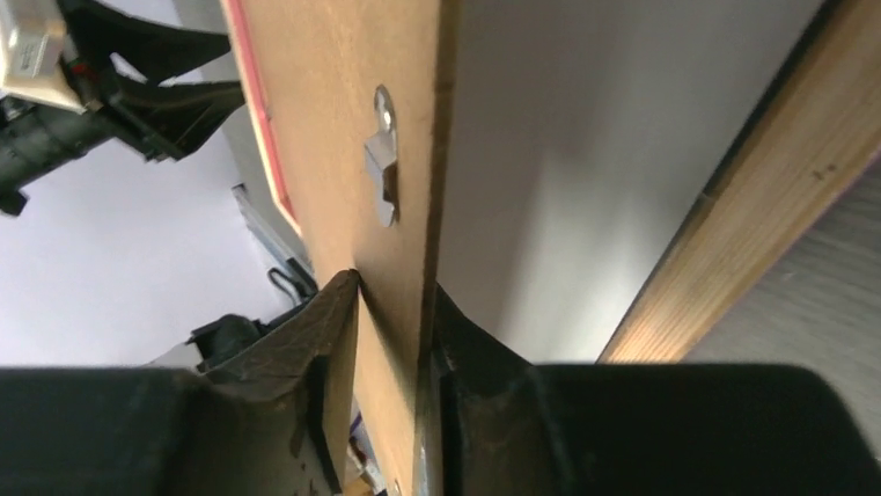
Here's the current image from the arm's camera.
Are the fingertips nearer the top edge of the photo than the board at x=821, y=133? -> no
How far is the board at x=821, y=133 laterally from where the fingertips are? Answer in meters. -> right: 0.090 m
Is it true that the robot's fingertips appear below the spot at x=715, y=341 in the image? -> no
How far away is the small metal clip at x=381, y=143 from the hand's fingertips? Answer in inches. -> approx. 2.7 in
